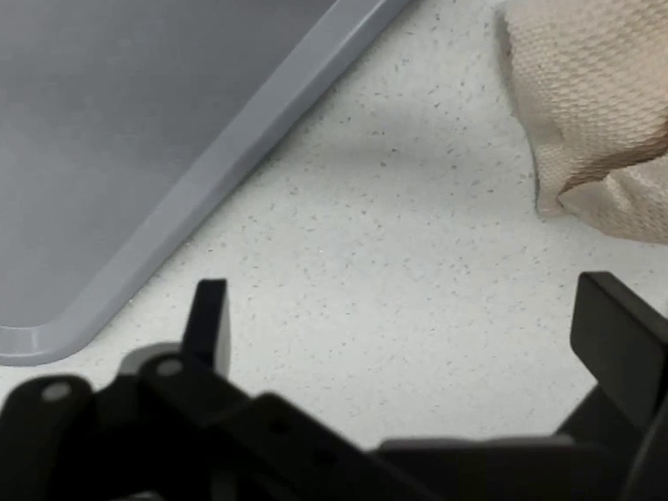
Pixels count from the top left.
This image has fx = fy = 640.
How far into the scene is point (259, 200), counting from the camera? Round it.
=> 36 cm
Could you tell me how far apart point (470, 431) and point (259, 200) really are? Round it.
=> 30 cm
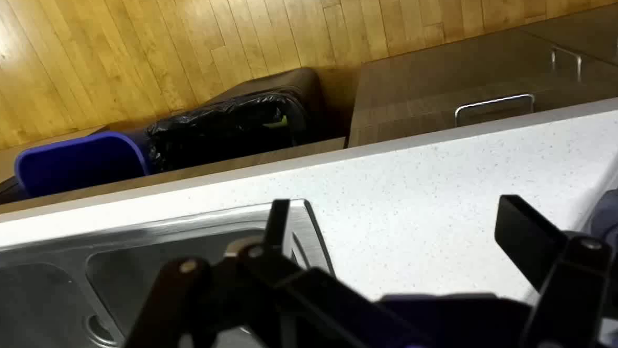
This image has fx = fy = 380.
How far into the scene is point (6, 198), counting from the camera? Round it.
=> 105 cm
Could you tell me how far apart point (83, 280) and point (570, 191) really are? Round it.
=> 73 cm
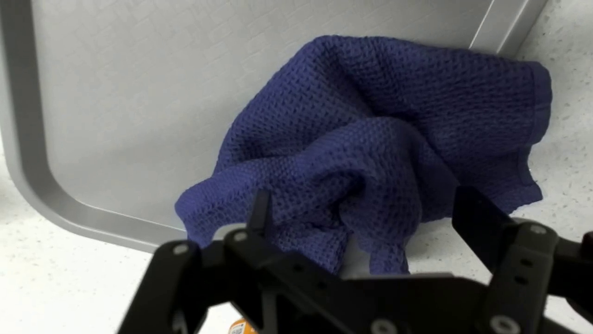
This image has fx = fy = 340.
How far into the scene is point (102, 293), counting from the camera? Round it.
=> 34 cm
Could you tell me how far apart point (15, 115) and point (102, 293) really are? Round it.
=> 19 cm
